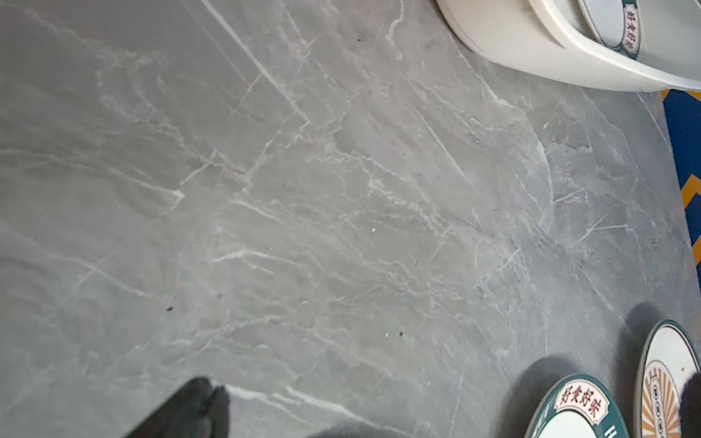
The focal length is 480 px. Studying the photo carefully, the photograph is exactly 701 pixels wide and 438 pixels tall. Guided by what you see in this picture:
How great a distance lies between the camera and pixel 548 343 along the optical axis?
0.364m

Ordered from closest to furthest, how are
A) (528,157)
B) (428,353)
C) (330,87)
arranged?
(330,87)
(428,353)
(528,157)

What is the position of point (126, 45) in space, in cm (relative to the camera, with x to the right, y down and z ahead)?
(-8.7, -6.6, 20.5)

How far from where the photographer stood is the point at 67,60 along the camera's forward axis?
0.637ft

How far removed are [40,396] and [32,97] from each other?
0.092 meters

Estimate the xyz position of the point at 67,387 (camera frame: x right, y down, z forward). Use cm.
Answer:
(-8.8, 4.8, 19.1)

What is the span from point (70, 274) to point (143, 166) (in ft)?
0.135

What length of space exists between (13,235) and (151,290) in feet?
0.149

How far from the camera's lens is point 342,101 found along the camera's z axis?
0.869 feet

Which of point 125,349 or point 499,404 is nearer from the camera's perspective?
point 125,349

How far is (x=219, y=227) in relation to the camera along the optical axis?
0.223 meters

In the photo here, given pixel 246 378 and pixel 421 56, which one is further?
pixel 421 56

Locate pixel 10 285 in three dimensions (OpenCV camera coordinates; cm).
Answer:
(-10.4, 1.7, 18.4)

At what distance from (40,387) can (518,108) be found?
326 mm

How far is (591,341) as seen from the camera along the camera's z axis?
1.325 ft

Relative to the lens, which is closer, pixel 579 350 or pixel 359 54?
pixel 359 54

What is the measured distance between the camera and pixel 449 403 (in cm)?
29.5

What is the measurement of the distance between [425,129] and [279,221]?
0.115 meters

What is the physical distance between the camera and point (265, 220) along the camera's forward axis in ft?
0.771

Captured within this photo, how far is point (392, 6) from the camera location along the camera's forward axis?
0.294m

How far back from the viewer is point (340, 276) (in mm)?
257

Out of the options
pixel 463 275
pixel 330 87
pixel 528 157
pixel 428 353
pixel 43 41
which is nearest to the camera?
pixel 43 41

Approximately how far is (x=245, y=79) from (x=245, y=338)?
0.108 m
